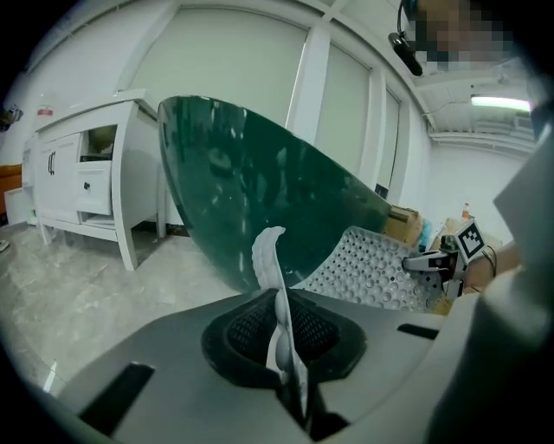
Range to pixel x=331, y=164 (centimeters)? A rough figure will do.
31 cm

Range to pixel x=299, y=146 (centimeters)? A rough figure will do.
27 cm

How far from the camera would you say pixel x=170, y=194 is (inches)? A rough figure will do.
30 in

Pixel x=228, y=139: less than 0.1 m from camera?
no

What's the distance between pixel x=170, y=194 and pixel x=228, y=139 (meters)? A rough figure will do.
0.85 m

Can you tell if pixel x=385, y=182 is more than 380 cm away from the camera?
no

